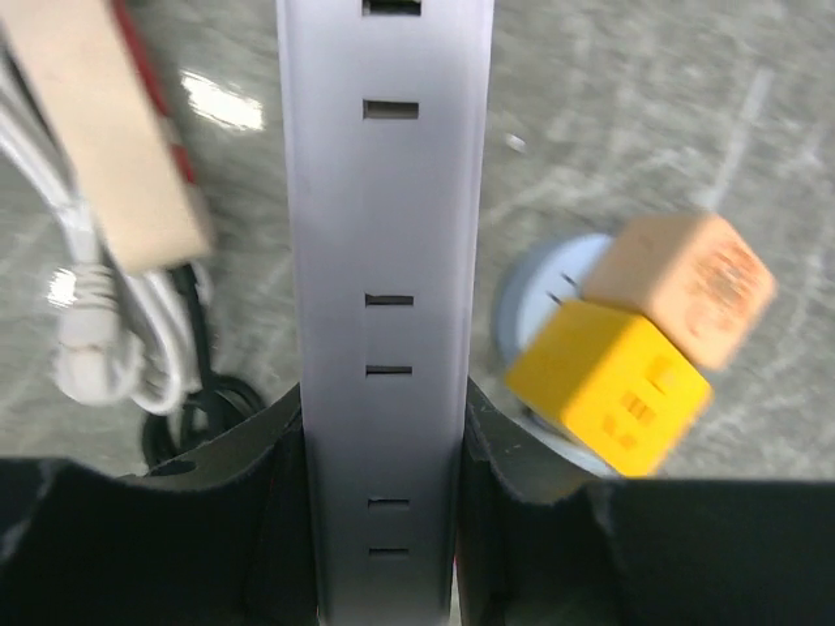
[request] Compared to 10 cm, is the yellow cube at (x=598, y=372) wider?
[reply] No.
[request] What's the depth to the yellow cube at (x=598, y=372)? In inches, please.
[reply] 8.5 in.
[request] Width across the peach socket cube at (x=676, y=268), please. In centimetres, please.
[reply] 7.5 cm.
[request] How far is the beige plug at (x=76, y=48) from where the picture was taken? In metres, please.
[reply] 0.152 m.
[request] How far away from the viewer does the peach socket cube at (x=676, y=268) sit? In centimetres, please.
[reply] 22.1 cm.
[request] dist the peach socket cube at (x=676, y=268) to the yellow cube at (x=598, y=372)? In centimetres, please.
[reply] 5.8 cm.
